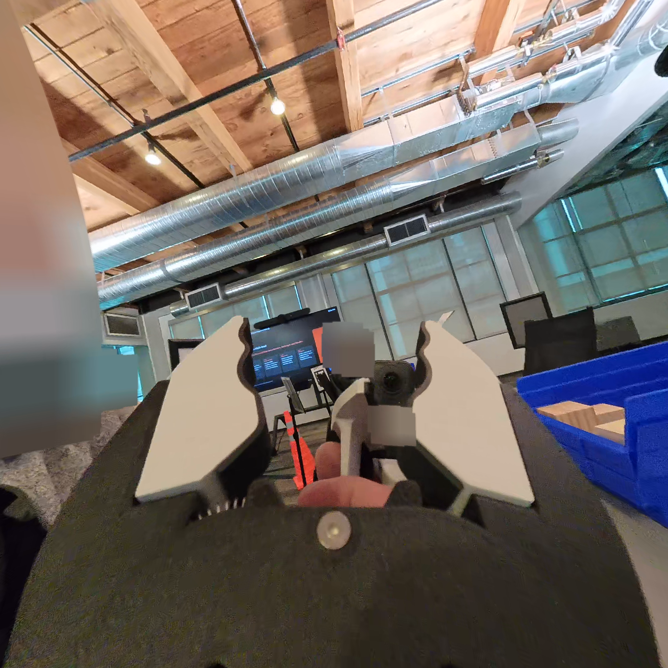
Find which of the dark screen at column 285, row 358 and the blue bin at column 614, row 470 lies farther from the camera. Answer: the dark screen
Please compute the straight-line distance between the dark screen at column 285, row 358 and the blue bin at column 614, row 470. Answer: 423cm
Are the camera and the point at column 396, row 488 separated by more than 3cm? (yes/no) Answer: yes
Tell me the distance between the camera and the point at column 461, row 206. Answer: 488cm
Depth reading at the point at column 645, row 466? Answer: 26cm
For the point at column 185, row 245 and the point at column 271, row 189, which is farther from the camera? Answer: the point at column 185, row 245
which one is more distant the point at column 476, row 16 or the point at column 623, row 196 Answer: the point at column 623, row 196
